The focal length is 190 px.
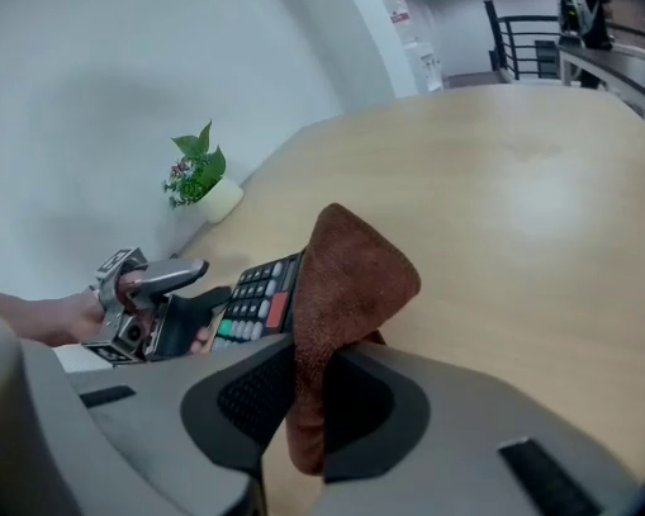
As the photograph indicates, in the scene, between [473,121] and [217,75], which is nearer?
[473,121]

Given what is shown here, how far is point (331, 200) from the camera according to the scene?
0.28 meters

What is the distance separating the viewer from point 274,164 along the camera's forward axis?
53.6cm

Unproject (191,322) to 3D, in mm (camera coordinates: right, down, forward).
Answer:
(-164, 86, 209)

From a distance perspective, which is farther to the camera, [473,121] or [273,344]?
[473,121]

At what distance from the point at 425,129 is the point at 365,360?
1.220 ft

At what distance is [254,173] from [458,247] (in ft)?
2.08

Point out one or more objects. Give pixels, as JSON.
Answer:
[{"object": "brown cloth", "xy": [346, 275]}]

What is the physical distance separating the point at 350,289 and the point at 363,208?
6.35 inches

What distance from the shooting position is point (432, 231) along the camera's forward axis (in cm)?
17.2

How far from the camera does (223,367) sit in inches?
2.68

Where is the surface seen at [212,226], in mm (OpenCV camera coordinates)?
(-303, -83, 473)

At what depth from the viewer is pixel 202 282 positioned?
0.33 metres

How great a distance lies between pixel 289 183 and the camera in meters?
0.39

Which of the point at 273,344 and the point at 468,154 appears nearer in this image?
the point at 273,344

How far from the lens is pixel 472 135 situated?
21.4 cm

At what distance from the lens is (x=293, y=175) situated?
40.8 centimetres

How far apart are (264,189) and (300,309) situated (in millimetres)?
417
